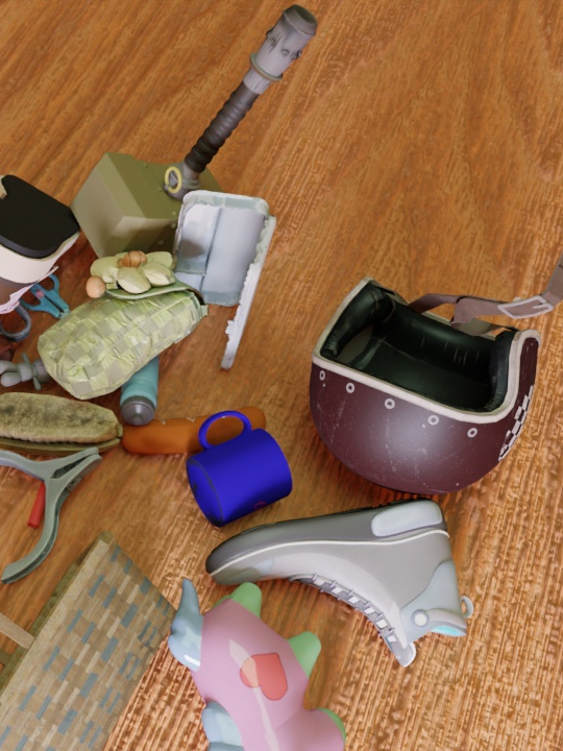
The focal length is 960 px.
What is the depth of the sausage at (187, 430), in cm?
105.2
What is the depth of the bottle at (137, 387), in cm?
105.2
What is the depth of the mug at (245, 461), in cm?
100.8
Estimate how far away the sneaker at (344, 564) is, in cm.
96.4
